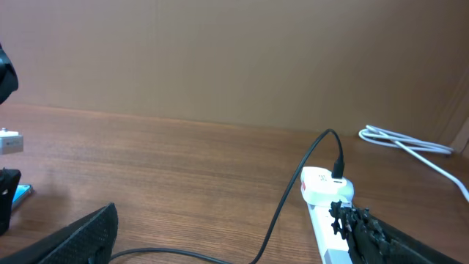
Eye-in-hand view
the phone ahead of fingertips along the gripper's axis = 8.2 inches
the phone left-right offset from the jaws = Left by 12.2 inches
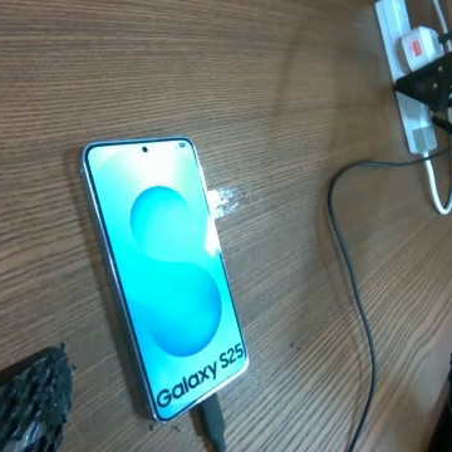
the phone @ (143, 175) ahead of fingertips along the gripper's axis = 5.3 inches
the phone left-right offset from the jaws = Left by 2.6 inches
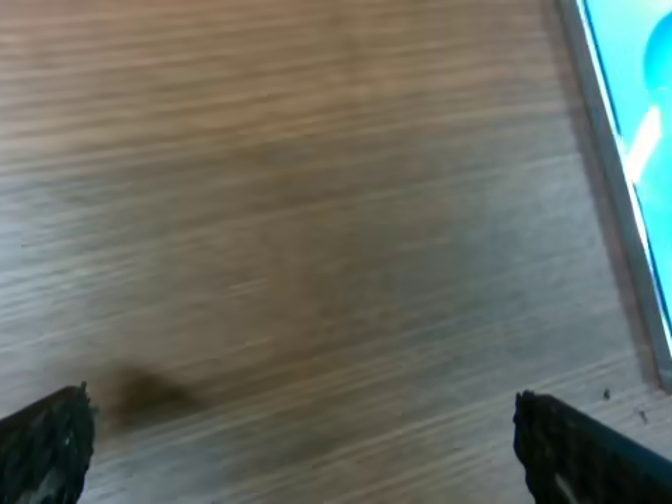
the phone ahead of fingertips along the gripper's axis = 3.1 inches
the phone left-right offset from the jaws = Right by 4.3 inches
